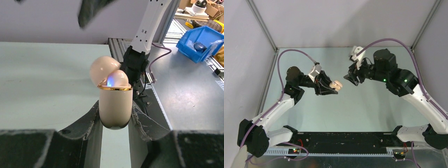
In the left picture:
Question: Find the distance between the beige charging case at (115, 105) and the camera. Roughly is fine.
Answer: ~9 cm

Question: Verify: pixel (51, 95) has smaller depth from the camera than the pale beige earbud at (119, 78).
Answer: no

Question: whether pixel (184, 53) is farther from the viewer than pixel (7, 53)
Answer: yes

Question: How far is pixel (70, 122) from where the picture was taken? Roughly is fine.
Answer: ~46 cm

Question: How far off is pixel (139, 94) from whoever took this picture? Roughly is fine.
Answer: ~55 cm

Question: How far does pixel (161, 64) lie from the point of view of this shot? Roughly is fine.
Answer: ~72 cm

